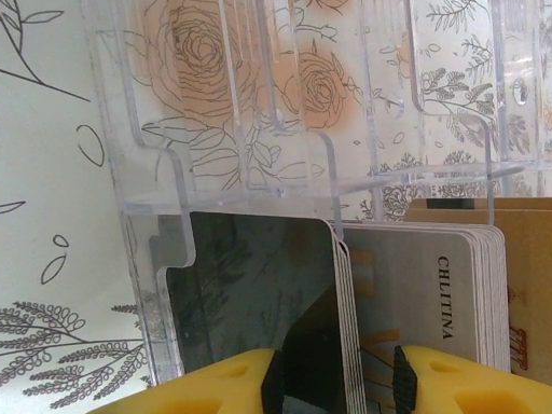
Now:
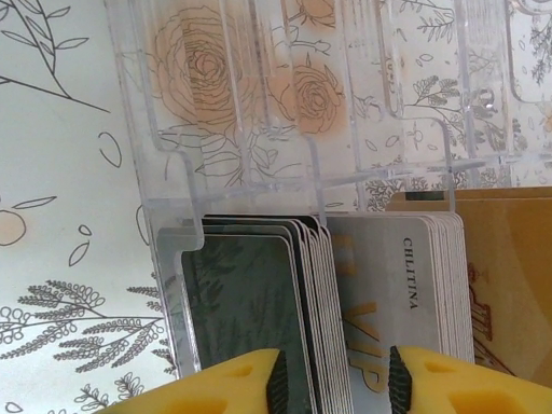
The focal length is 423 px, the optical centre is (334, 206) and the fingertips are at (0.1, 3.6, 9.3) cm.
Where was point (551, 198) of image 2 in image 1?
out of view
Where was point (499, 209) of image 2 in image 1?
[543, 222]
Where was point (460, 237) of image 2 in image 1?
[502, 255]
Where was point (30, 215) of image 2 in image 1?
out of view
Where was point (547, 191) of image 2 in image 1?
out of view
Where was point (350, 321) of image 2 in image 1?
[369, 350]
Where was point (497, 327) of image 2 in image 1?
[534, 355]
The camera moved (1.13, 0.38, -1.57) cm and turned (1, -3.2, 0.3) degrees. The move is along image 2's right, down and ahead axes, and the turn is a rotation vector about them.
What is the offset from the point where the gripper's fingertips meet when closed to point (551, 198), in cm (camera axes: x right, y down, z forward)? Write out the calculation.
In image 1: out of view, so can't triangulate
Depth by eye ≈ 9.7 cm
Right of the camera = (x - centre x) · depth / focal length = (551 - 334) · 9.7 / 423 = 5.0 cm
Down from the camera = (y - centre y) · depth / focal length = (198 - 206) · 9.7 / 423 = -0.2 cm
From the fingertips = (right, down, depth) - fingertips = (5.0, -0.2, 9.7) - (0.1, 3.6, 9.3) = (4.9, -3.8, 0.4) cm
If I closed now, would that point be between the fingertips? no
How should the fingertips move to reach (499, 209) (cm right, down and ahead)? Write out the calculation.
In image 1: (543, 222)
Lens distortion: small
Corrected for the turn = (543, 222) rotated by (-1, 3.2, -0.3) degrees = (574, 229)
Shift in x = 574 - 499 = 75 px
Pixels from centre = 574 - 334 = 240 px
Depth = (focal length · move right - pixels from centre · move ahead) / shift = (423 · 1.13 - 240 · (-1.57)) / 75 = (477.99 - (-376.8)) / 75 = 854.79 / 75 = 11.4 cm
Right of the camera = (x - centre x) · depth / focal length = (499 - 334) · 11.4 / 423 = 4.4 cm
Down from the camera = (y - centre y) · depth / focal length = (209 - 206) · 11.4 / 423 = 0.1 cm
From the fingertips = (right, down, depth) - fingertips = (4.4, 0.1, 11.4) - (0.1, 3.6, 9.3) = (4.3, -3.5, 2.1) cm
If I closed now, would that point be between the fingertips? no
